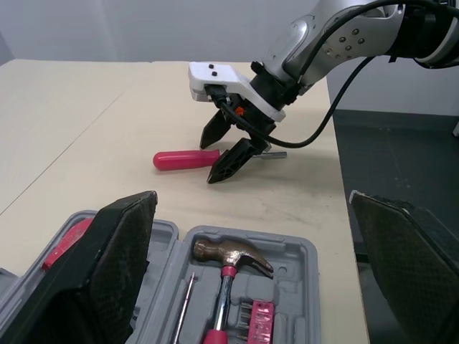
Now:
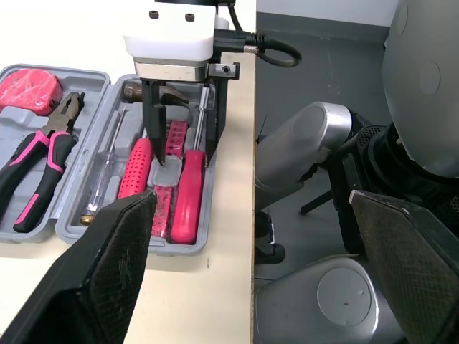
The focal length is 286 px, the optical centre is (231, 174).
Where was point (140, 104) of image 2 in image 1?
[212, 272]
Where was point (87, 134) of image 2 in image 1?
[147, 317]
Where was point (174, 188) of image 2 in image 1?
out of view
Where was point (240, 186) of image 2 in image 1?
out of view
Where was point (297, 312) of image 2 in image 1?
out of view
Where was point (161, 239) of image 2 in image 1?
out of view
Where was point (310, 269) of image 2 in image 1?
out of view
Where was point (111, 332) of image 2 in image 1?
on the gripper
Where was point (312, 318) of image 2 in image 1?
out of view
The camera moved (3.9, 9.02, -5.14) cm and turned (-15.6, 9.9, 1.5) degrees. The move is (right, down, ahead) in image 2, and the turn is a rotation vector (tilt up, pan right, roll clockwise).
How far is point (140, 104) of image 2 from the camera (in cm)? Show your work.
Match in image 1: (212, 272)
Lens distortion: small
With the camera's turn undone = (212, 272) rotated by (15.6, -9.9, -1.5) degrees = (165, 193)
Shift in y = 193 - 104 = 89 px
Pixels from centre = 193 - 174 = 19 px
Depth = (focal length × move down - pixels from centre × move ahead) / shift = (286 × 9.02 - 19 × (-5.14)) / 89 = (2579.72 - (-97.66)) / 89 = 2677.38 / 89 = 30.1 cm
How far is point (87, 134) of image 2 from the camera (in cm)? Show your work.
Match in image 1: (147, 317)
Lens distortion: small
With the camera's turn undone = (147, 317) rotated by (15.6, -9.9, -1.5) degrees = (103, 238)
Shift in y = 238 - 134 = 104 px
Pixels from centre = 238 - 174 = 64 px
Depth = (focal length × move down - pixels from centre × move ahead) / shift = (286 × 9.02 - 64 × (-5.14)) / 104 = (2579.72 - (-328.96)) / 104 = 2908.68 / 104 = 28.0 cm
